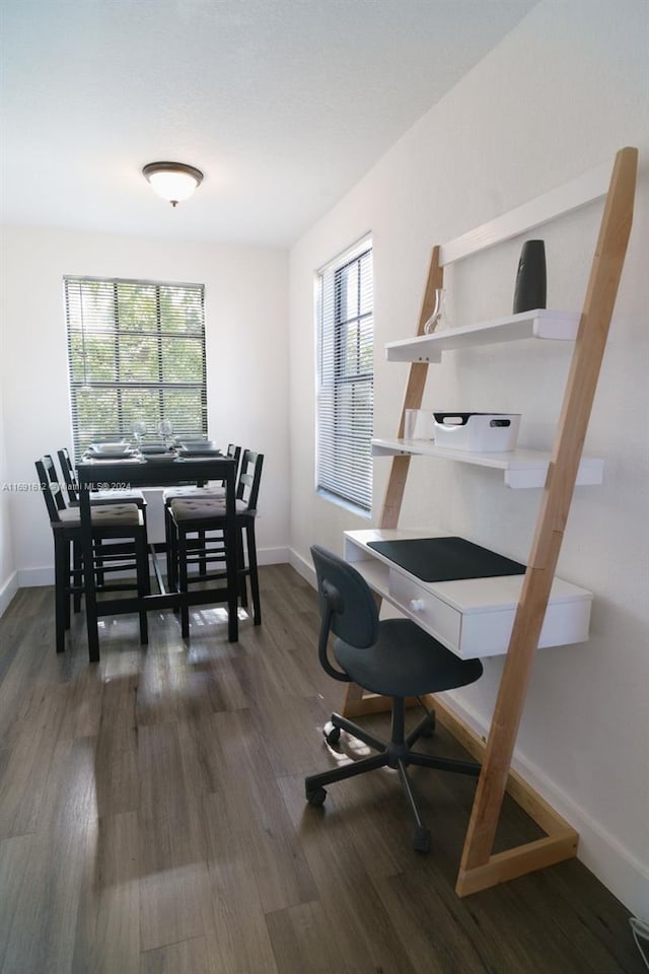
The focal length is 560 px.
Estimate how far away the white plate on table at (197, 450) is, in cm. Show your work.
Edge pixels: (177, 450), (221, 450)
Actual size: about 25.3 cm
Apparent size = 221 - 177 = 44 px
Depth = focal length * actual size / apparent size = 560 * 25.3 / 44 = 322.0 cm
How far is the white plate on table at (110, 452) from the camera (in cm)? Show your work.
Edge pixels: (86, 452), (134, 451)
Actual size: about 27.2 cm
Apparent size = sqrt((134 - 86)^2 + (452 - 451)^2) = 48 px
Depth = focal length * actual size / apparent size = 560 * 27.2 / 48 = 317.3 cm
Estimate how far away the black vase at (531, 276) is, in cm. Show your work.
Edge pixels: (529, 239), (529, 311)
Actual size: about 21.0 cm
Apparent size = 311 - 239 = 72 px
Depth = focal length * actual size / apparent size = 560 * 21.0 / 72 = 163.3 cm
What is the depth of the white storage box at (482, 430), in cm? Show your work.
Edge pixels: (434, 431), (518, 433)
Actual size: about 25.7 cm
Apparent size = sqrt((518 - 434)^2 + (433 - 431)^2) = 84 px
Depth = focal length * actual size / apparent size = 560 * 25.7 / 84 = 171.3 cm
